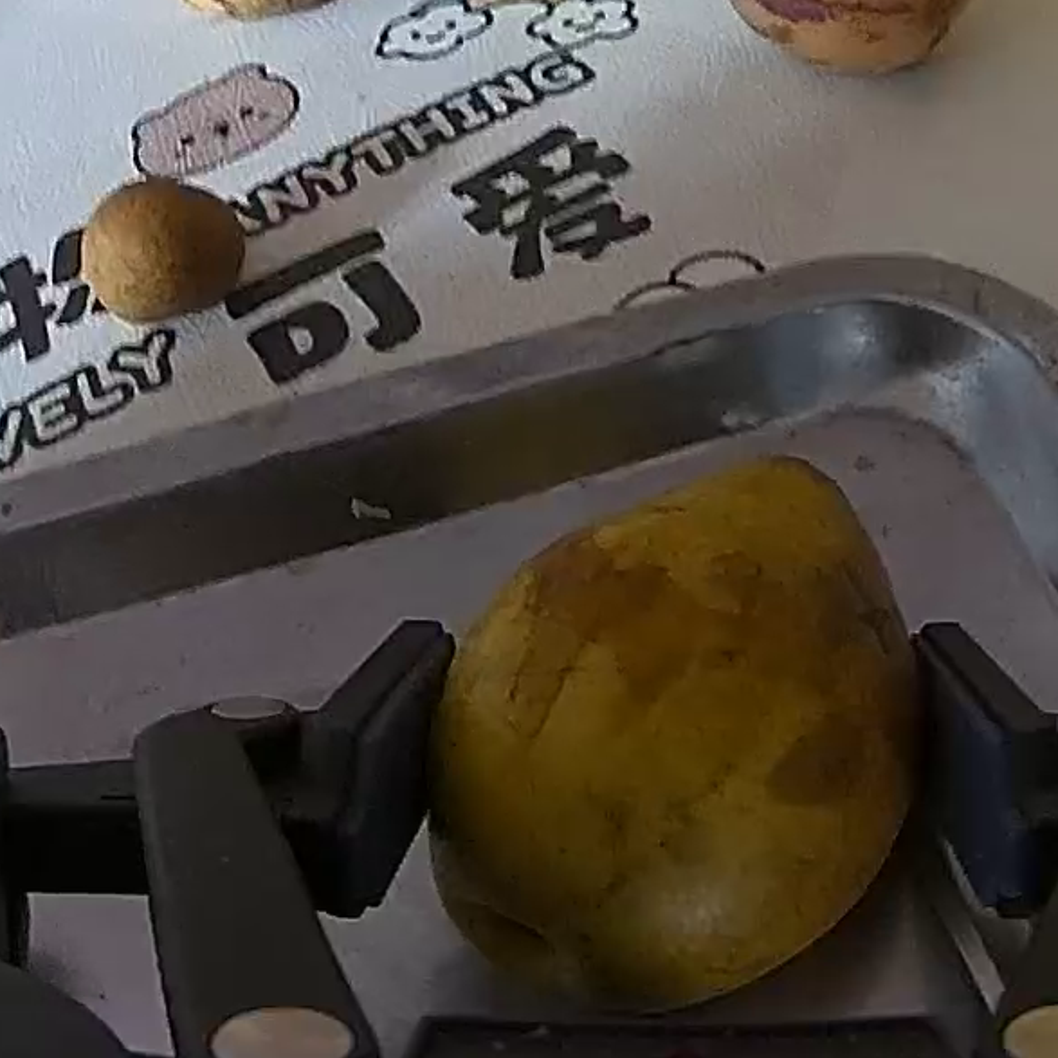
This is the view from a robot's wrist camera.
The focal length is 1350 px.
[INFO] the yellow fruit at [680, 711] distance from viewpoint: 10.9 cm
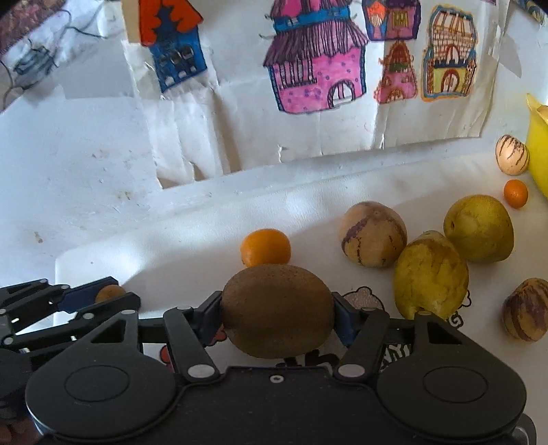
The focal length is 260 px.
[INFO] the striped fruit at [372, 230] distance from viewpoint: 15.9 cm
